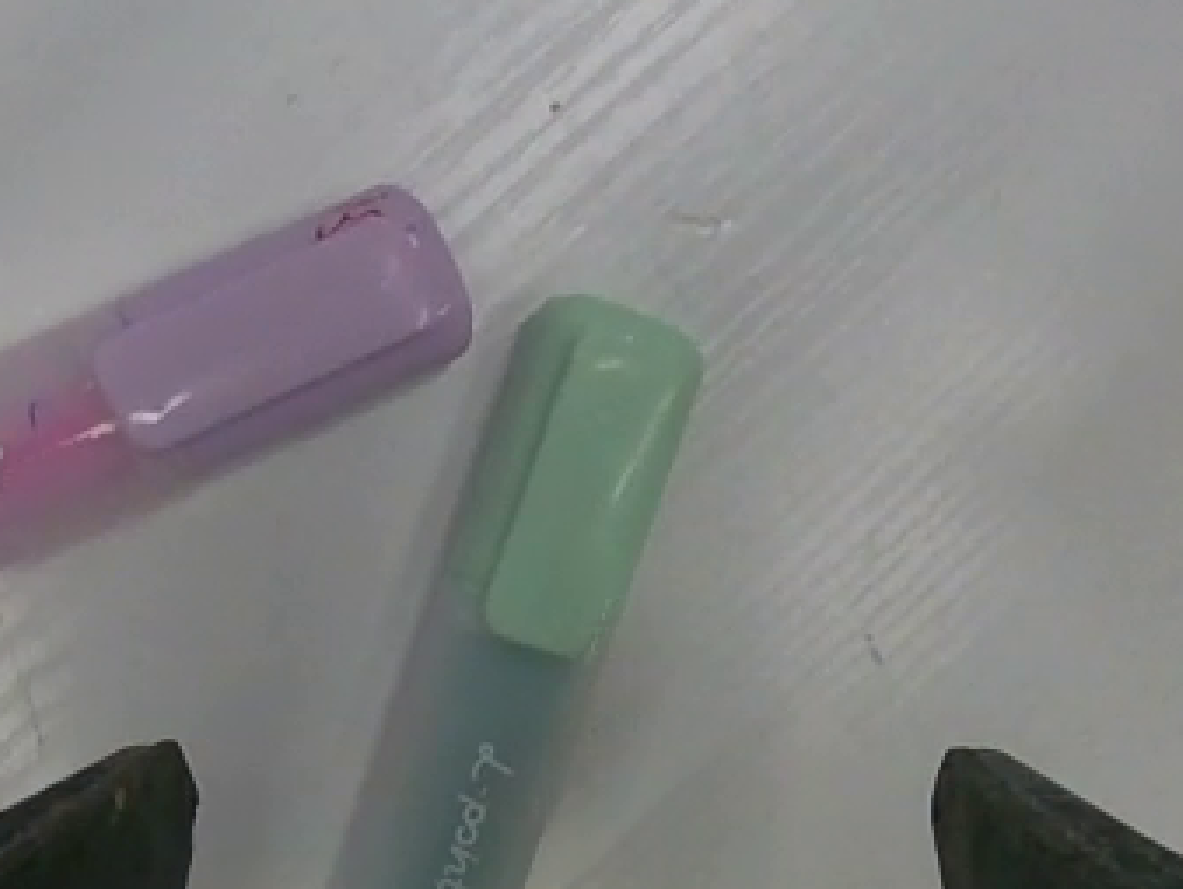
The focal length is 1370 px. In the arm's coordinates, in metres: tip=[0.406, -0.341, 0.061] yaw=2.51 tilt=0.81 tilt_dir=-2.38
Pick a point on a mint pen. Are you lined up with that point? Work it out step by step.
Mint pen: at (600, 386)
Spot straight below the gripper: (526, 721)
Gap right in the picture ≈ 0.009 m
Gap up in the picture ≈ 0.044 m
Picture right, in the arm's axes = (cos(yaw), sin(yaw)) = (cos(2.51), sin(2.51)) = (-0.807, 0.590)
Picture up, in the arm's axes = (-sin(yaw), cos(yaw)) = (-0.590, -0.807)
Move = gap right × picture right + gap up × picture up = 0.009 × (-0.807, 0.590) + 0.044 × (-0.590, -0.807) = (-0.033, -0.030) m
New position = tip + move = (0.406, -0.341) + (-0.033, -0.030) = (0.373, -0.371) m
Length of the move = √((-0.033)² + (-0.030)²) = 0.045 m
Lined up (within 0.02 m)? 0.045 ≥ 0.02, so no
